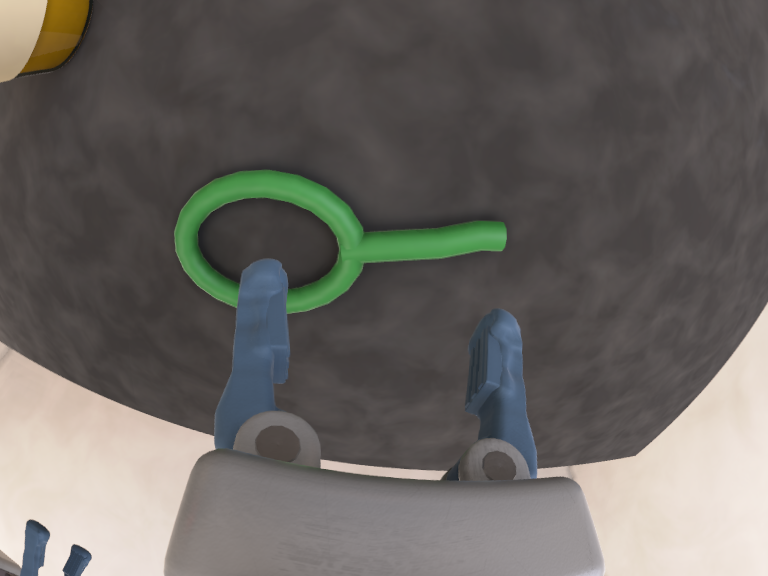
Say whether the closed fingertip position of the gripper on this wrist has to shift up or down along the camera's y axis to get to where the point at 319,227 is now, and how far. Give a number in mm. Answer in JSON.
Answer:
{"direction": "up", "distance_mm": 43}

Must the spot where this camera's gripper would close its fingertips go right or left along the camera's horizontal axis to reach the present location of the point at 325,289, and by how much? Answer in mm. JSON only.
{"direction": "left", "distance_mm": 36}

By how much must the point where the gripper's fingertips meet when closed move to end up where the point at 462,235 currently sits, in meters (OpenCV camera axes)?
(0.044, -0.037, 0.055)

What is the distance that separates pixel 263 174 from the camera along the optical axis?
0.520 ft

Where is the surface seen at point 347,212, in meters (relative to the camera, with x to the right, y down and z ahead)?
(-0.020, -0.040, 0.172)

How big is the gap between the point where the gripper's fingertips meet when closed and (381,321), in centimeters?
11.0

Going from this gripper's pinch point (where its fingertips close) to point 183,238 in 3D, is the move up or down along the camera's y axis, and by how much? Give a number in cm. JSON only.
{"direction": "up", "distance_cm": 3.8}

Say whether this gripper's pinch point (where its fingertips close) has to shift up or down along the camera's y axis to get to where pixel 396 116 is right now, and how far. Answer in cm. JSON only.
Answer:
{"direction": "up", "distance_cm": 9.8}

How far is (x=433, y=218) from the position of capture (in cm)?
19.0

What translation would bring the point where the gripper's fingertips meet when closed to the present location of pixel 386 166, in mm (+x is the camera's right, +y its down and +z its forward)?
(1, -74, 49)

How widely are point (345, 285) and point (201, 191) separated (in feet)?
0.34

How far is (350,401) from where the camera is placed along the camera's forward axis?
282 millimetres

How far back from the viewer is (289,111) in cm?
15.3

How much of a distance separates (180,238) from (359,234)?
0.11 m

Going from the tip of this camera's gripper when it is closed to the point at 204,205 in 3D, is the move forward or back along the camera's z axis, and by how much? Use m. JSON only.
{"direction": "forward", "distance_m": 0.040}

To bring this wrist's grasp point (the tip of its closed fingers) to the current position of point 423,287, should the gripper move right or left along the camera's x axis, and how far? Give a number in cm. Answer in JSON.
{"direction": "right", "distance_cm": 2.6}

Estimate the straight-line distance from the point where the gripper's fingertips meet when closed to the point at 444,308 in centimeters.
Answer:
11.2

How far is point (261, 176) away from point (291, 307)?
0.08 meters

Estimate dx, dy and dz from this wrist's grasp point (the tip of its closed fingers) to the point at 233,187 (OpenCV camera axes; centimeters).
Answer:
(-8.1, -6.2, 3.6)

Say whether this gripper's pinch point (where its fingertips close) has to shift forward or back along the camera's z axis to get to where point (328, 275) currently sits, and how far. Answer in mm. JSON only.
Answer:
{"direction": "forward", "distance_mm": 74}
